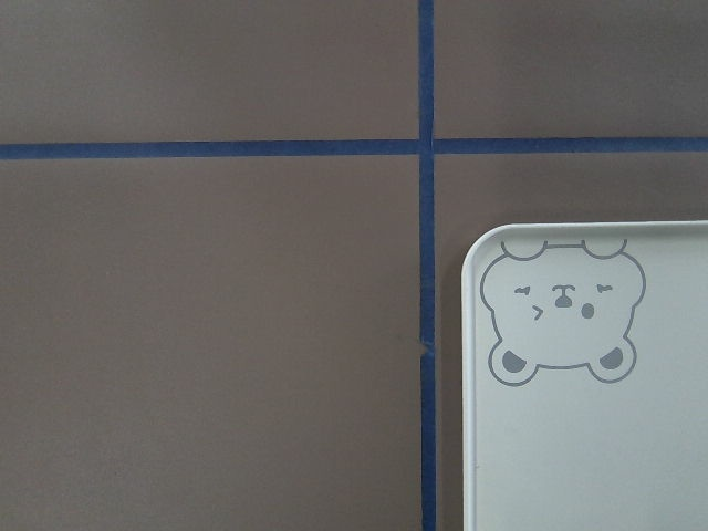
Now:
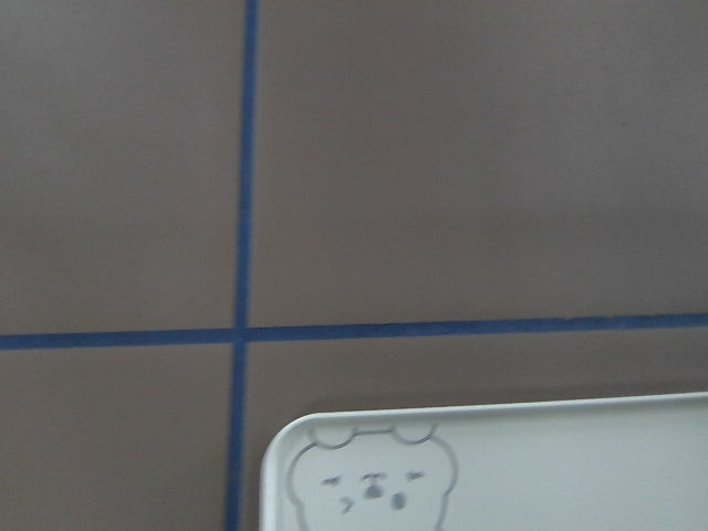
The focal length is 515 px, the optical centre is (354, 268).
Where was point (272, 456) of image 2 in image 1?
[469, 264]
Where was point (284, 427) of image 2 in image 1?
[481, 237]
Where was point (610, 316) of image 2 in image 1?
out of view
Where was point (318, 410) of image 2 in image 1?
[511, 222]
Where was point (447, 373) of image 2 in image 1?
[641, 188]
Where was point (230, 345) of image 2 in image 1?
[416, 157]
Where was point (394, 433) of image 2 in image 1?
[584, 247]
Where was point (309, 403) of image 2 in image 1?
[500, 215]
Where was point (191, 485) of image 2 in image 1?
[385, 292]
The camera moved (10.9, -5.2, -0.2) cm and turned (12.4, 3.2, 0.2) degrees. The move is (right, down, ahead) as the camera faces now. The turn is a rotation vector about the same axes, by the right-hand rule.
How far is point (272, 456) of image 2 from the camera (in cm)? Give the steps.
Same point in image 1: (469, 264)
Lens distortion: small
Without the rotation = (469, 264) rotated by (-12.4, -3.2, -0.2) degrees = (441, 376)
Disparity in x = 441 - 272 = 169 px
Pixels from centre = 441 - 354 = 87 px
Depth = (focal length * move right - pixels from centre * move ahead) / disparity = (515 * 10.9 - 87 * (-0.2)) / 169 = (5613.5 - (-17.4)) / 169 = 5630.9 / 169 = 33.3 cm
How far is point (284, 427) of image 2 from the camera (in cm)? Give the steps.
Same point in image 1: (481, 237)
Lens distortion: small
Without the rotation = (481, 237) rotated by (-12.4, -3.2, -0.2) degrees = (452, 348)
Disparity in x = 452 - 284 = 168 px
Pixels from centre = 452 - 354 = 98 px
Depth = (focal length * move right - pixels from centre * move ahead) / disparity = (515 * 10.9 - 98 * (-0.2)) / 168 = (5613.5 - (-19.6)) / 168 = 5633.1 / 168 = 33.5 cm
